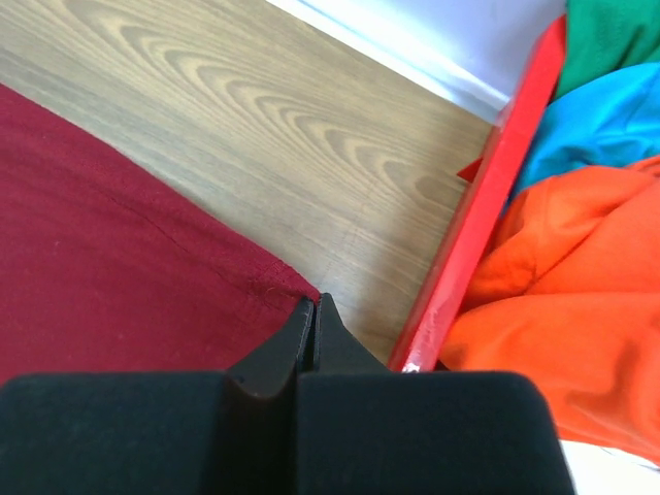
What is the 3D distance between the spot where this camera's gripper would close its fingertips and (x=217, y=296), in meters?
0.086

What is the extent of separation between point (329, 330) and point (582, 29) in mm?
188

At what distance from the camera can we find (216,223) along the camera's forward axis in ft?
0.743

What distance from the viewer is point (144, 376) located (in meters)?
0.035

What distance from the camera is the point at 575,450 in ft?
0.675

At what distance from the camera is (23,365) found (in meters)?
0.204

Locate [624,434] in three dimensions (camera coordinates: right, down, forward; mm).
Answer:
(124, 78, 169)

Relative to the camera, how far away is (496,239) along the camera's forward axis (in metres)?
0.193

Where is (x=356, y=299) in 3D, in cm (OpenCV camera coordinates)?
(1.4, 3.0, 24.4)

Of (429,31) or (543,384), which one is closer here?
(543,384)

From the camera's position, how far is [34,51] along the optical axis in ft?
0.769

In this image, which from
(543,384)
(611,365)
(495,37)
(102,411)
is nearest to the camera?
(102,411)

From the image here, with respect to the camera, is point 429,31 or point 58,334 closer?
point 58,334

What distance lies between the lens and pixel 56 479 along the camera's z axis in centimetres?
2.9

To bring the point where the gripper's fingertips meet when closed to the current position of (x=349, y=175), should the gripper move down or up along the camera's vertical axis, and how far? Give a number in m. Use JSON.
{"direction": "up", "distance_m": 0.065}

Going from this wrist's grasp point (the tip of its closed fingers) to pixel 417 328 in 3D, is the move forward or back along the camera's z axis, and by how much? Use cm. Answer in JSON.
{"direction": "forward", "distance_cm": 2.1}

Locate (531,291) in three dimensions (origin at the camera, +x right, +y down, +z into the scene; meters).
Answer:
(0.088, 0.018, 0.179)

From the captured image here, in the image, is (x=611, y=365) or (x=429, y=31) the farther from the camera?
(x=429, y=31)

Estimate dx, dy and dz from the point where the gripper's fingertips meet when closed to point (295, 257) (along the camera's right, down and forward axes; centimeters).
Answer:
(-1.6, -1.5, 9.3)

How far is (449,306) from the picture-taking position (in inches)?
6.70

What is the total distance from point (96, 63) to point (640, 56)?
28.7 centimetres

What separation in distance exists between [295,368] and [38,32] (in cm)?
27.2

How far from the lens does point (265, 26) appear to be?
253 millimetres

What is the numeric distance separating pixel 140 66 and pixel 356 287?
0.609ft

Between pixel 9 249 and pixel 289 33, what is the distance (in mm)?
200

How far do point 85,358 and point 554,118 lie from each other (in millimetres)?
259

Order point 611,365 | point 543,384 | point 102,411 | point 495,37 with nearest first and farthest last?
point 102,411 → point 611,365 → point 543,384 → point 495,37
